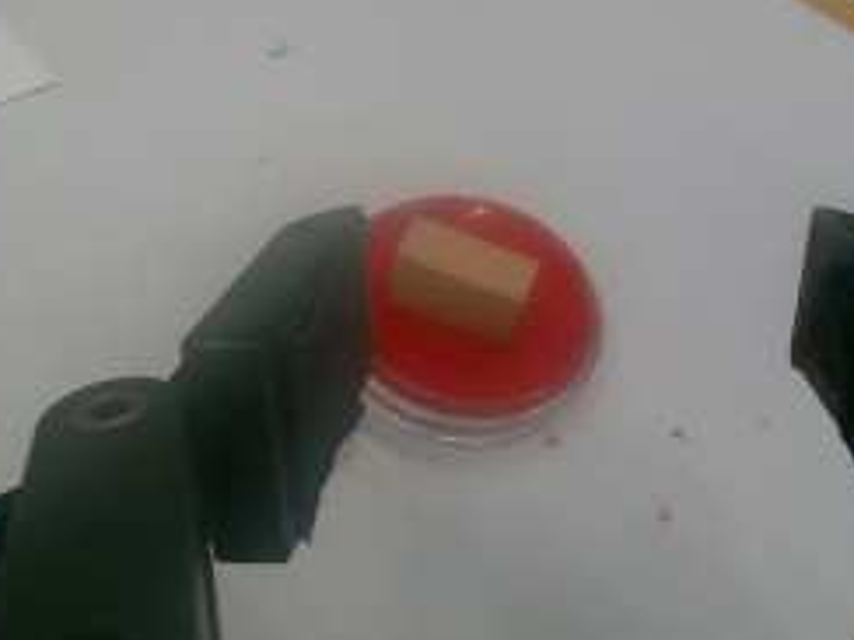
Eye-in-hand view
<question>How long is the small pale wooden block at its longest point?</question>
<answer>3.4 centimeters</answer>
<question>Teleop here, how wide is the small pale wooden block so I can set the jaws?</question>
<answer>2.4 centimeters</answer>
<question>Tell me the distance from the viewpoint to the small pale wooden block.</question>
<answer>19.3 centimeters</answer>
